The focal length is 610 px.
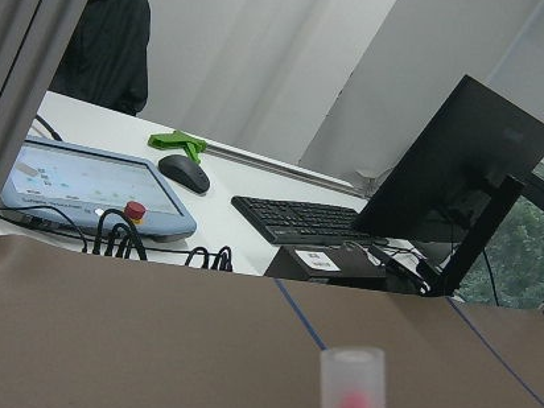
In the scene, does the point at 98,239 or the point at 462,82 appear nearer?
the point at 98,239

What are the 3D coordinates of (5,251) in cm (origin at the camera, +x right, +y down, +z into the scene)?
(-24.2, 4.3, 57.7)

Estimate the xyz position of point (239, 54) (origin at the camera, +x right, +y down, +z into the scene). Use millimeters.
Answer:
(-146, -675, 2766)

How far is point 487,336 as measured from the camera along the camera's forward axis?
40.02 inches

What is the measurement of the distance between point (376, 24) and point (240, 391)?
1.92 meters

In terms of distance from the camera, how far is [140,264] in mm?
677

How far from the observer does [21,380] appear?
1.535 feet

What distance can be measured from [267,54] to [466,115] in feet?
5.83

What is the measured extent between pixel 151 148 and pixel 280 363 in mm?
712

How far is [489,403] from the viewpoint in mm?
814

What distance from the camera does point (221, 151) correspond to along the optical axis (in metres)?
1.45

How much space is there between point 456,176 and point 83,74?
2.982ft

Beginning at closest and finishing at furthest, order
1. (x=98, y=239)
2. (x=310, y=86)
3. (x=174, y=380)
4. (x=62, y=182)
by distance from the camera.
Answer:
(x=174, y=380), (x=98, y=239), (x=62, y=182), (x=310, y=86)

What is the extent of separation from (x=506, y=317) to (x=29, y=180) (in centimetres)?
86.7

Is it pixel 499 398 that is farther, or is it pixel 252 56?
pixel 252 56

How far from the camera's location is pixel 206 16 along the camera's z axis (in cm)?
262.4

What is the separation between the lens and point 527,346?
1071 millimetres

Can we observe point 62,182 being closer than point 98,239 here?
No

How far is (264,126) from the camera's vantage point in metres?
2.63

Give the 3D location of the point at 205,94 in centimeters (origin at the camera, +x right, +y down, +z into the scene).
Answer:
(-30.6, -50.5, 283.1)

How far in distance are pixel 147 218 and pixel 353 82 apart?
62.37 inches

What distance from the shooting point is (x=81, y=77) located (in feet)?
4.85

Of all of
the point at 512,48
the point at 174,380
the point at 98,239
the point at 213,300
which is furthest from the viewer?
the point at 512,48
